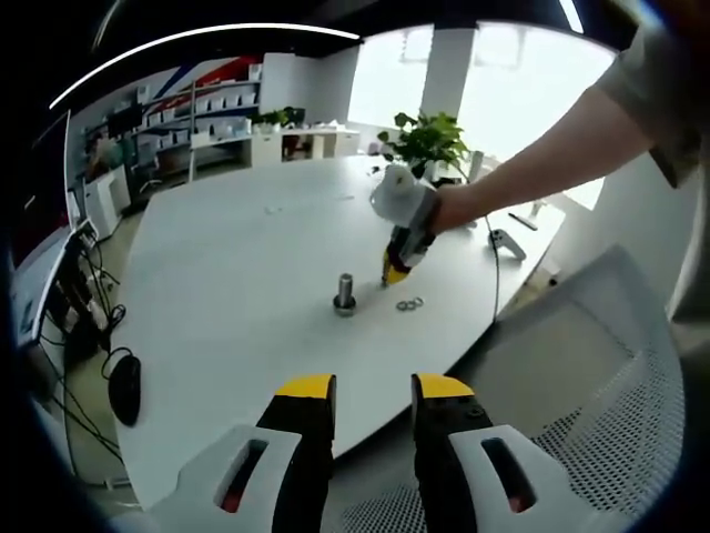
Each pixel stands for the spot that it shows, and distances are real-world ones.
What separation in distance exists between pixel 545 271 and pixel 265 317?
2.428 meters

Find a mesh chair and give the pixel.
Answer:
(599, 366)

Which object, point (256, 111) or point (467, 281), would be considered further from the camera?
point (256, 111)

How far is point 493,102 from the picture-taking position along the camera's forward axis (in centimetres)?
191.7

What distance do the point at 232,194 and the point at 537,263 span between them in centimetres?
106.5

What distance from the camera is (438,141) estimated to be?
0.881 meters

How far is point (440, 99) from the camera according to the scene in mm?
2243

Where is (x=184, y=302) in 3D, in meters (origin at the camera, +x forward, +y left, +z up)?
(0.321, 0.331, -0.056)

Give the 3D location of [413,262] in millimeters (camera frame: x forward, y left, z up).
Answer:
(356, -66, 13)

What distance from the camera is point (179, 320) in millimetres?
290

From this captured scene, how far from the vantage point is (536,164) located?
21.6cm

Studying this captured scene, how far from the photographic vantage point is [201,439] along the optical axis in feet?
0.551

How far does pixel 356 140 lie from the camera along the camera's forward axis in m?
3.096

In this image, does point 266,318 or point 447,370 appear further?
point 266,318

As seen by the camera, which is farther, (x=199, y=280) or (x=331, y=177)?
(x=331, y=177)

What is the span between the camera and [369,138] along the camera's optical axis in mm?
3769

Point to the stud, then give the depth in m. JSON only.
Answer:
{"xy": [345, 294], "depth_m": 0.341}

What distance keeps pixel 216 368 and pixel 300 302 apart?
17.3 cm

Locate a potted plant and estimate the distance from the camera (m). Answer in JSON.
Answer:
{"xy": [427, 136], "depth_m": 0.883}

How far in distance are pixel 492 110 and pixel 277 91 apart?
175.57 inches
